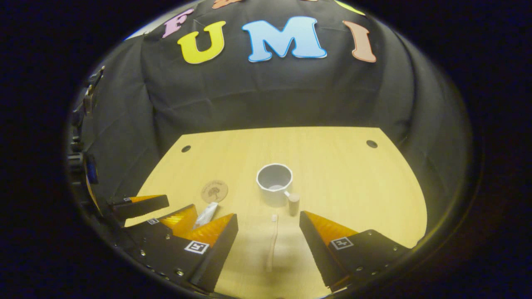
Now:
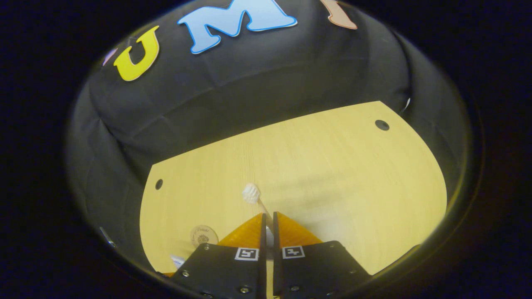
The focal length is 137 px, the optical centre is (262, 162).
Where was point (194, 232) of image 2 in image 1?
[209, 184]
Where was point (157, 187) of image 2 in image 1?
[183, 151]
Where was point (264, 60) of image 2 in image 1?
[297, 80]
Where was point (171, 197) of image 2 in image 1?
[195, 158]
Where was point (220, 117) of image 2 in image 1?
[253, 113]
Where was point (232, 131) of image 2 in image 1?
[258, 126]
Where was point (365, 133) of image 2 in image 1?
[355, 144]
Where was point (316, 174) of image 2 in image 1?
[310, 159]
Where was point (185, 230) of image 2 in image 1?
[199, 181]
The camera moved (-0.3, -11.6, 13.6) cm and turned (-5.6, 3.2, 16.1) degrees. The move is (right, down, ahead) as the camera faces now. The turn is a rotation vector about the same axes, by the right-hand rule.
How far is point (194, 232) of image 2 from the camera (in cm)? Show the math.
Match in image 1: (209, 184)
Lens distortion: too large to triangulate
Depth by eye: about 26.5 cm
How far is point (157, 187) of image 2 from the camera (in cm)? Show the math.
Match in image 1: (183, 151)
Lens distortion: too large to triangulate
Depth by eye: about 41.4 cm
